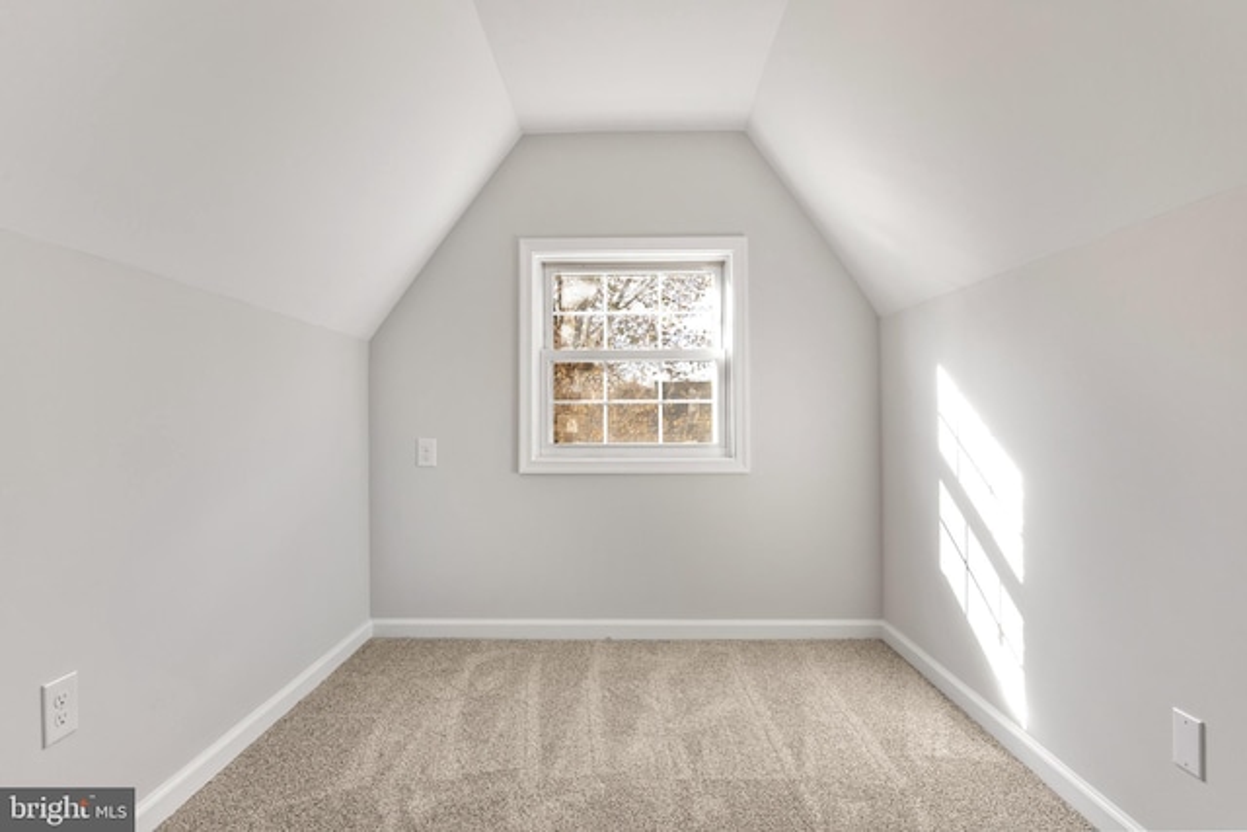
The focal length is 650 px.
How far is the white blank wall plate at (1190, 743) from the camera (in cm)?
136.2
